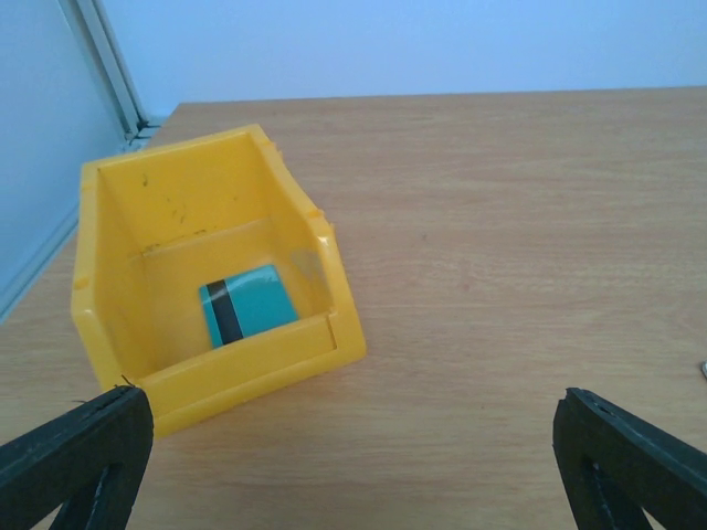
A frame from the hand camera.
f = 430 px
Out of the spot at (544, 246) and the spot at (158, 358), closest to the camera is the spot at (158, 358).
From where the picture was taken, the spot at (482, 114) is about 478mm away.
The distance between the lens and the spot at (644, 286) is 280mm.
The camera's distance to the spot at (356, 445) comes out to 213mm.
